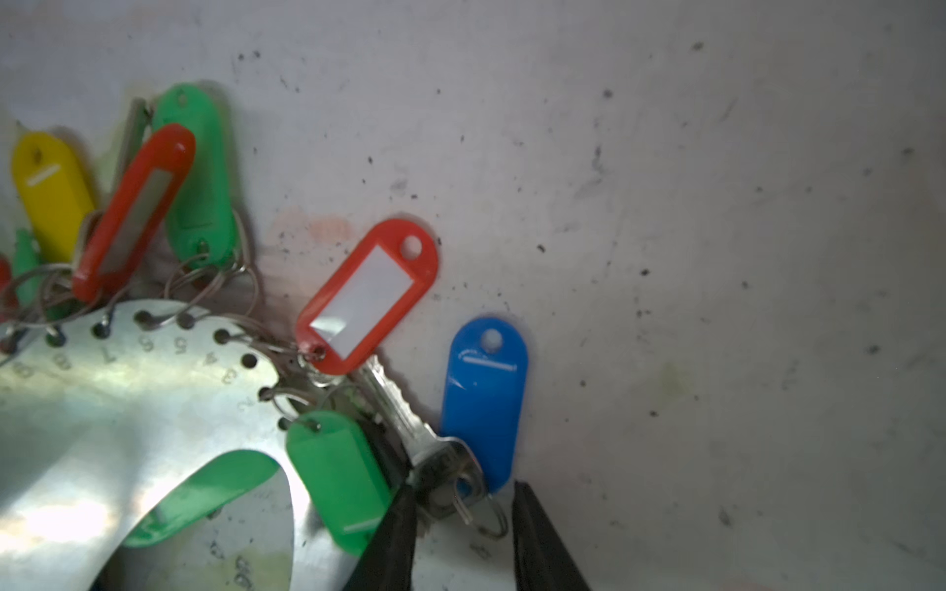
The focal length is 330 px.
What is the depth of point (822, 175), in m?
0.081
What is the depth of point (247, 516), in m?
0.110
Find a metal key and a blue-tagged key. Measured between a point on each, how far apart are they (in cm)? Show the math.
Metal key: at (441, 458), depth ≈ 9.7 cm
Blue-tagged key: at (488, 366), depth ≈ 9.4 cm
Gap in the image plane ≈ 2.9 cm
Depth gap = 9.7 - 9.4 = 0.3 cm
Total distance = √(gap in the image plane² + depth gap²) = √(2.9² + 0.3²) = 2.9 cm
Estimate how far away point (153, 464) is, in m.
0.093
